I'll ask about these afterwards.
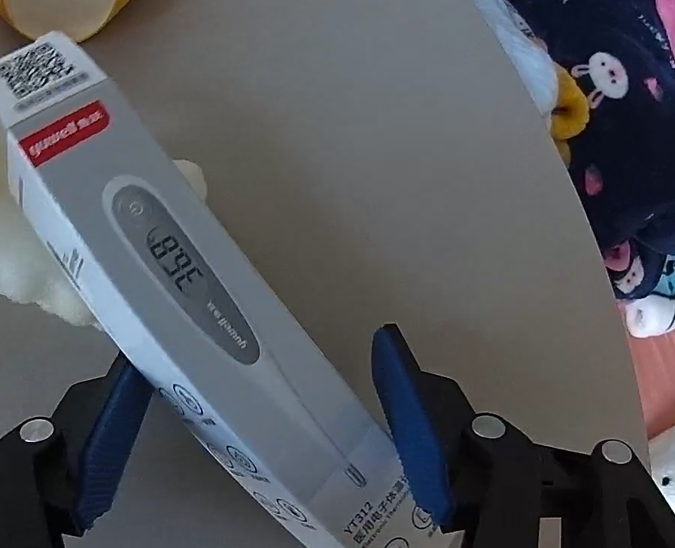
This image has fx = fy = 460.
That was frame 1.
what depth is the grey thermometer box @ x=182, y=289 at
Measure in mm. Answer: 90
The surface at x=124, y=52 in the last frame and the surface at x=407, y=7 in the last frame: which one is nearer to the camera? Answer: surface at x=124, y=52 in the last frame
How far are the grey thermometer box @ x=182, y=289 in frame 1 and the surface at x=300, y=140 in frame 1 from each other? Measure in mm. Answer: 86
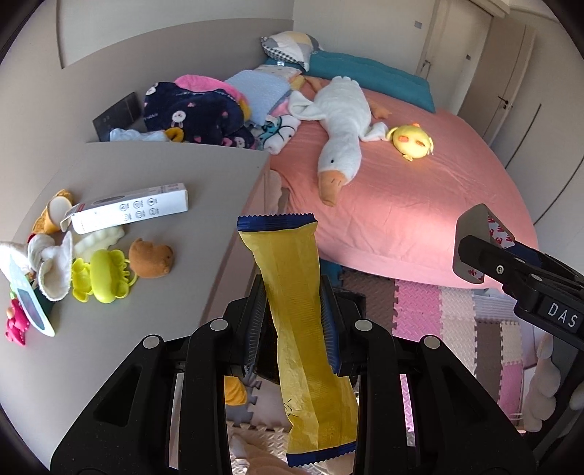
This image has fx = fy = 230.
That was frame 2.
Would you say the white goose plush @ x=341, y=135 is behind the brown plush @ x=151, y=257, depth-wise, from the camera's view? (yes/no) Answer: yes
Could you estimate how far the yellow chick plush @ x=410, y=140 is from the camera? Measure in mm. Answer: 830
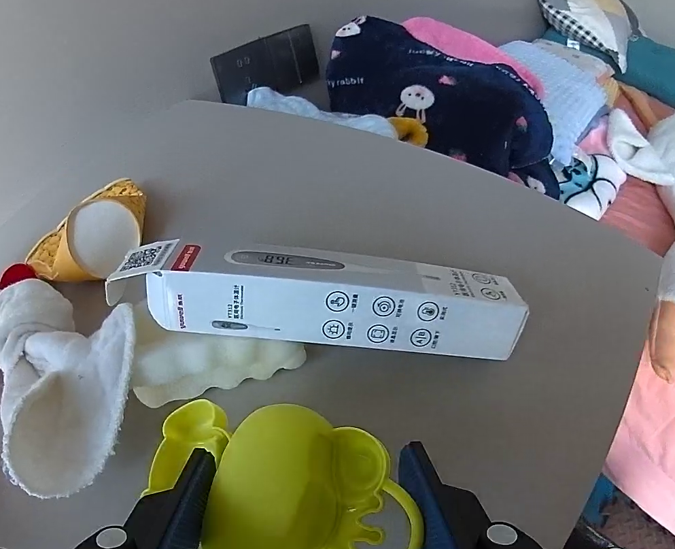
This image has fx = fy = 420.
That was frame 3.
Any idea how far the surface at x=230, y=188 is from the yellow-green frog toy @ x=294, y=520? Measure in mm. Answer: 246
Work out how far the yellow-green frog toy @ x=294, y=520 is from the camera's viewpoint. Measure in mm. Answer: 82
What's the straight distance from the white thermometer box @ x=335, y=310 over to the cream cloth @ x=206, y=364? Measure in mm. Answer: 54
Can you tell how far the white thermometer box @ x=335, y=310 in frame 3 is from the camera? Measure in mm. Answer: 150
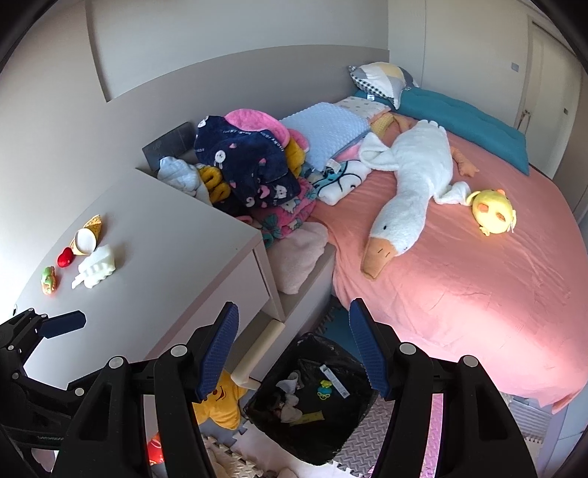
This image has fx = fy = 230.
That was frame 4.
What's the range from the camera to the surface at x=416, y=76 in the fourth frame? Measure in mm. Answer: 1741
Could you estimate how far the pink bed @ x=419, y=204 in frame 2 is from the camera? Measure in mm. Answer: 727
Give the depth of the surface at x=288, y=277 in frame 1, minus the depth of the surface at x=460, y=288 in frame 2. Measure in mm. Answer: -879
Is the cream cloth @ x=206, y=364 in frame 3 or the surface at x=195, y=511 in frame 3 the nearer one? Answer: surface at x=195, y=511 in frame 3
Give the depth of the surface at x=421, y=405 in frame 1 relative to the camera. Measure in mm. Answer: 91
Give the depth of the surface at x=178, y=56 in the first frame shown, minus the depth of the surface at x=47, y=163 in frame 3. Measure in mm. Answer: -193
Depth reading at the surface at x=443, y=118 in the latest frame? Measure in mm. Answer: 1144
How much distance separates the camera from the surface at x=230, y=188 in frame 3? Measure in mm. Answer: 288
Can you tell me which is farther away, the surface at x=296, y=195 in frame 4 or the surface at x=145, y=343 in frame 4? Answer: surface at x=296, y=195 in frame 4
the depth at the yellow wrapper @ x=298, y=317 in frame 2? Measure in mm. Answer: 101
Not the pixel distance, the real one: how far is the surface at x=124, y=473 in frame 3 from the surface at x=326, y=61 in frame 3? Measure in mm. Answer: 613
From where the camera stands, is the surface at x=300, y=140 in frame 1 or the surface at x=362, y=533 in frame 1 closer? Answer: surface at x=362, y=533 in frame 1
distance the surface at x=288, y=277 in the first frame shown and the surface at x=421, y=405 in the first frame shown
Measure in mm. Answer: 64
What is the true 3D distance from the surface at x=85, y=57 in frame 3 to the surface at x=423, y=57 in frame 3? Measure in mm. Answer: 388
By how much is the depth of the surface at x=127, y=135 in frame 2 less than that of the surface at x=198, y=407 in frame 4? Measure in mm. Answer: 195
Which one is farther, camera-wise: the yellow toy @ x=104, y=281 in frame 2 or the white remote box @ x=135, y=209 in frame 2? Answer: white remote box
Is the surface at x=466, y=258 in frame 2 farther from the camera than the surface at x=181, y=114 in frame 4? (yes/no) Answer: no
